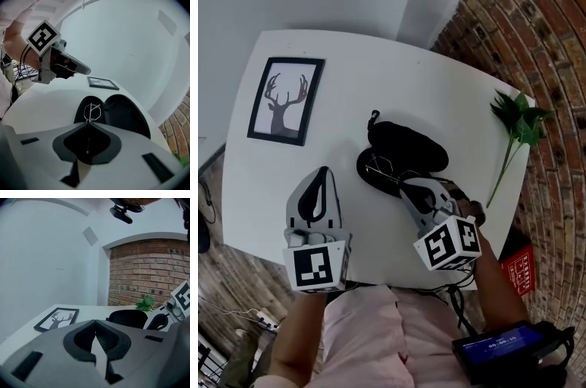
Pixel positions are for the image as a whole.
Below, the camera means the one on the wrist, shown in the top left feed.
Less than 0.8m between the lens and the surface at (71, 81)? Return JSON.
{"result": true}

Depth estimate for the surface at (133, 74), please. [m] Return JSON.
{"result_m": 0.511}

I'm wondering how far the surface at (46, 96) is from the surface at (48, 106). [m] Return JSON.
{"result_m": 0.058}

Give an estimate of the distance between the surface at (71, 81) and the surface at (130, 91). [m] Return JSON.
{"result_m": 0.598}

